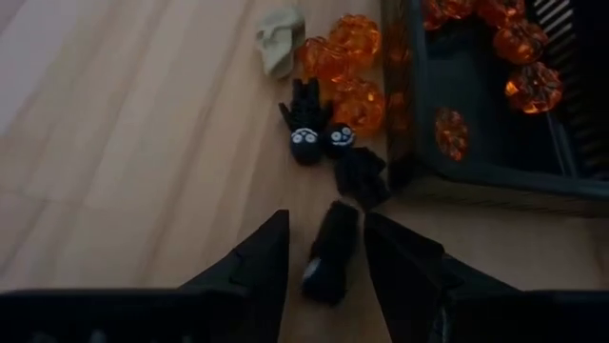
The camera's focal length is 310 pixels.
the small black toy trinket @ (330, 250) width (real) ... 13 mm
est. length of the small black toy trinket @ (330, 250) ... 34 mm
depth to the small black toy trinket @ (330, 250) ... 101 mm
